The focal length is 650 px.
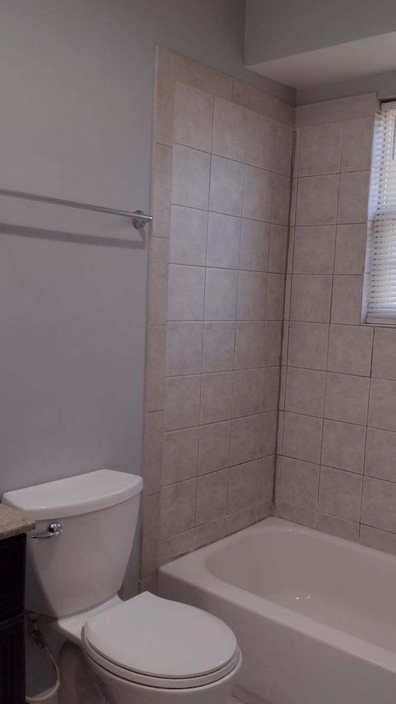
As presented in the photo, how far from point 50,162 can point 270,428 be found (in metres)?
1.56

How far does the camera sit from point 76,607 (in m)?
1.90

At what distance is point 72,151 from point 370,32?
108cm

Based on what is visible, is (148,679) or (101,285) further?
(101,285)

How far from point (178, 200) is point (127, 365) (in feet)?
2.04

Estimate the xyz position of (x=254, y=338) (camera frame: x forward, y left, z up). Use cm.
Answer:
(279, -24, 6)

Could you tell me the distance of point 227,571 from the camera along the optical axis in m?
2.64

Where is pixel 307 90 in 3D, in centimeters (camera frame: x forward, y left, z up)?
(284, -47, 112)

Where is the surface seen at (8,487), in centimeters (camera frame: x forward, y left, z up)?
(189, 54, -39)

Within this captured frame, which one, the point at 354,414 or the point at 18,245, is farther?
the point at 354,414

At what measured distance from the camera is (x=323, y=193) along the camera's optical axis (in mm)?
2793

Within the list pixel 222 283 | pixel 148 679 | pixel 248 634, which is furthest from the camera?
pixel 222 283

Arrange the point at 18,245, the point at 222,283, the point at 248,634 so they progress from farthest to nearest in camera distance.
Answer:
1. the point at 222,283
2. the point at 248,634
3. the point at 18,245

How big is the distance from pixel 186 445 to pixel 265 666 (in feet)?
2.70

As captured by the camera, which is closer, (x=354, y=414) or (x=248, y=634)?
(x=248, y=634)

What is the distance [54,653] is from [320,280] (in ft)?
5.82

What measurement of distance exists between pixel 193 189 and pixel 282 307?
0.77 metres

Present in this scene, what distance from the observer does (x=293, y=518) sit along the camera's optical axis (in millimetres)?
2949

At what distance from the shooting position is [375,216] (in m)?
2.68

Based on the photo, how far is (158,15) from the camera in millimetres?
2212

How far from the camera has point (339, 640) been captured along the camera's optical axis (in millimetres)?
1995

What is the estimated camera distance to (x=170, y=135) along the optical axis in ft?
7.51

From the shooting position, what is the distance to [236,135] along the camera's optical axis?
8.43 ft
